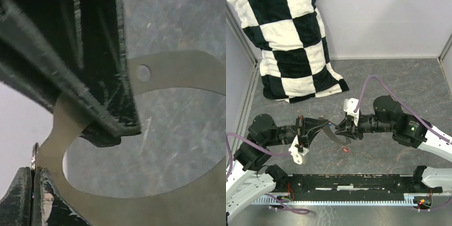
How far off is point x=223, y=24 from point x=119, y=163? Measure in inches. about 11.9in
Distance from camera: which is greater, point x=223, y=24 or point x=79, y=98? point x=223, y=24
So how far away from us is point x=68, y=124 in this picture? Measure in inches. about 6.2in
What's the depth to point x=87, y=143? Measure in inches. about 32.7in
